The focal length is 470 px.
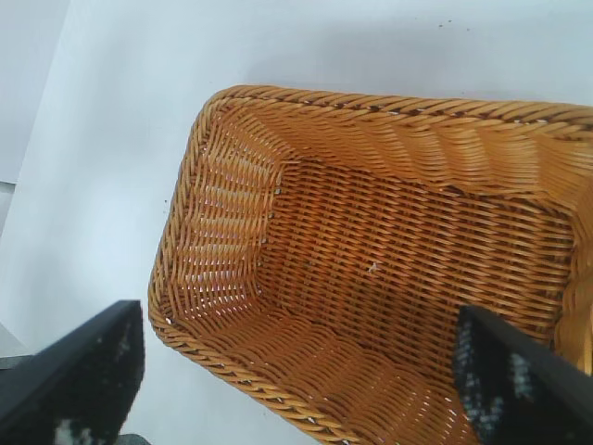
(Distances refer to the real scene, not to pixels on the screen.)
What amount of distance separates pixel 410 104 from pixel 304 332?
0.17m

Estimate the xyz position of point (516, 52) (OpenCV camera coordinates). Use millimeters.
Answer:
(139, -102, 307)

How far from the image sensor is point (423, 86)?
33.7 centimetres

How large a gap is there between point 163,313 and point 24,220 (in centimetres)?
38.0

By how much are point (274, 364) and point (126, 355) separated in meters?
0.19

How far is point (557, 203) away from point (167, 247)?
0.25 meters

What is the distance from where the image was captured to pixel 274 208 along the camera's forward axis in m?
0.39

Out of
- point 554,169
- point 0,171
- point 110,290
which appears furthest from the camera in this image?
point 0,171

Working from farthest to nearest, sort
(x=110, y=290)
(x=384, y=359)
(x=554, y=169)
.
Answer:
(x=110, y=290) > (x=384, y=359) > (x=554, y=169)

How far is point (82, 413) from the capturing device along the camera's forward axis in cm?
9.0

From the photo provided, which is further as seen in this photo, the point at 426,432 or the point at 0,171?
the point at 0,171

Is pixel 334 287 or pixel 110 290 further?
pixel 110 290

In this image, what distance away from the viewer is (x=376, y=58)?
36.3 cm

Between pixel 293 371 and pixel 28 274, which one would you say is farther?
pixel 28 274

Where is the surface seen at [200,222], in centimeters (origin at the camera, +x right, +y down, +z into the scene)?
(-7.2, 0.7, 34.5)

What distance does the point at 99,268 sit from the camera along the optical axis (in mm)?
502

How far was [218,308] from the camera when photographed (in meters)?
0.35

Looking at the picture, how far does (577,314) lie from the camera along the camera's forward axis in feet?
0.81

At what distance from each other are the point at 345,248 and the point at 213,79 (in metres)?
0.22

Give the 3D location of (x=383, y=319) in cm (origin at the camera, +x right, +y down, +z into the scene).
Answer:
(5.6, 7.2, 32.0)

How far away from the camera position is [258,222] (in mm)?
387

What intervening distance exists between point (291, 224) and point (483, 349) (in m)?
0.28

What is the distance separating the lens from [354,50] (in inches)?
14.78
